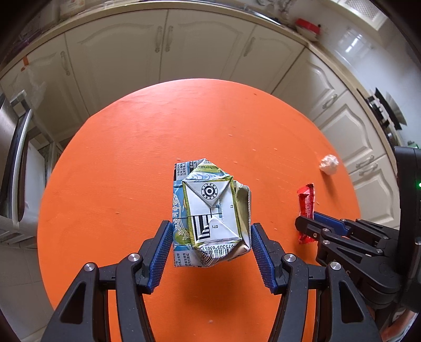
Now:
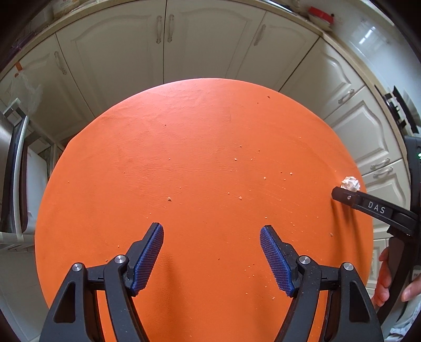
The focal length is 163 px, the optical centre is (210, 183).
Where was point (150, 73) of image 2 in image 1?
[147, 79]
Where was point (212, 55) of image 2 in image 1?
[205, 64]
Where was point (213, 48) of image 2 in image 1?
[205, 58]
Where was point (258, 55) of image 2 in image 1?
[247, 64]
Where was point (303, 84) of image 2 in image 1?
[290, 91]
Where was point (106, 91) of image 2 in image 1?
[105, 95]
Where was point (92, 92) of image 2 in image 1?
[91, 95]
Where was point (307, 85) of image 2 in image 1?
[294, 92]
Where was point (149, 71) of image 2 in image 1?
[145, 78]
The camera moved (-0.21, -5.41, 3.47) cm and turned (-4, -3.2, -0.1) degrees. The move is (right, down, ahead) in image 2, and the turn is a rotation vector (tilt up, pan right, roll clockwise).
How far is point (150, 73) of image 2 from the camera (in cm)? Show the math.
In image 1: (147, 79)
Lens distortion: too large to triangulate
Depth ≈ 64.5 cm
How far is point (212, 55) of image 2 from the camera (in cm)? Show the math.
In image 1: (205, 64)
Lens distortion: too large to triangulate
Depth ≈ 65.0 cm
